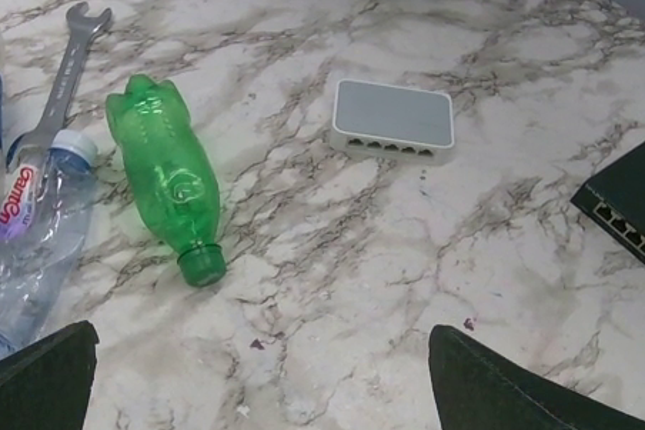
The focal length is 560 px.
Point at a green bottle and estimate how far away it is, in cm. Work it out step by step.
Position in the image: (166, 166)
Edges: (135, 75), (209, 283)
Size in pixels = √((209 - 135)² + (283 - 75)²) = 221 px
Actual size ≈ 16.2 cm
Distance from the camera = focal length · actual size / size in pixels = 560 · 16.2 / 221 = 41.0 cm
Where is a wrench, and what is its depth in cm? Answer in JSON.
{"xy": [84, 27], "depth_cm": 53.4}
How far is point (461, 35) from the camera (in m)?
0.586
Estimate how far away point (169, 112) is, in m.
0.402
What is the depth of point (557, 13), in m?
0.624
